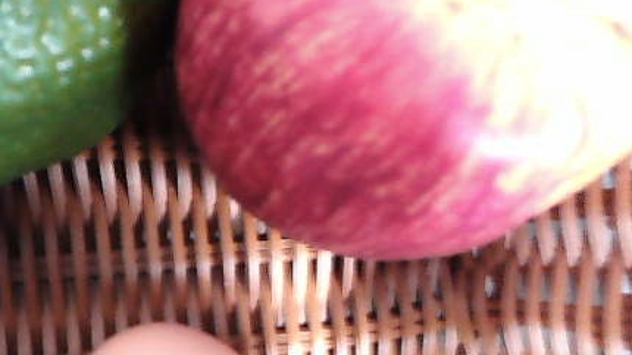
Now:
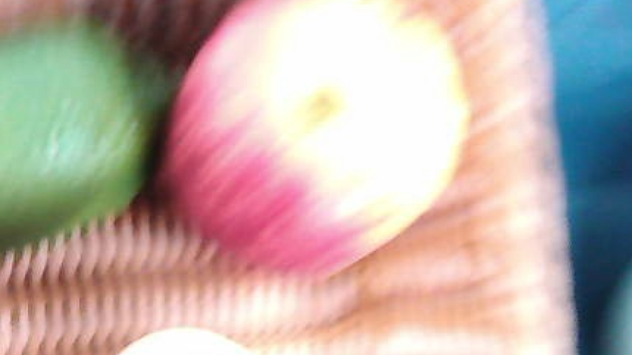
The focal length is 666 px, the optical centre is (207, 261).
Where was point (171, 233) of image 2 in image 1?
[176, 184]
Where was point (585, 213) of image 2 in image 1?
out of view
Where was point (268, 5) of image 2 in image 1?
out of view
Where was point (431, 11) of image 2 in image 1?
out of view
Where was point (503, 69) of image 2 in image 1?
out of view
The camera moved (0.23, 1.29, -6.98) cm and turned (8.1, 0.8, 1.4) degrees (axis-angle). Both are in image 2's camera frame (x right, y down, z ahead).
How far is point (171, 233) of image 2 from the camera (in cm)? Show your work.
Match in image 1: (176, 184)
Lens distortion: small
Without the rotation = (176, 184) rotated by (-8.1, -0.8, -1.4) degrees = (166, 279)
Parallax in y = 279 - 233 = 46 px
Pixels from centre = 279 - 261 = 18 px
Depth = (focal length * move down - pixels from centre * move ahead) / parallax = (666 * 1.29 - 18 * (-6.98)) / 46 = (859.14 - (-125.64)) / 46 = 984.78 / 46 = 21.4 cm
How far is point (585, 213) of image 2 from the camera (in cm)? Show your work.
Match in image 1: out of view, so can't triangulate
Depth by eye ≈ 24.3 cm
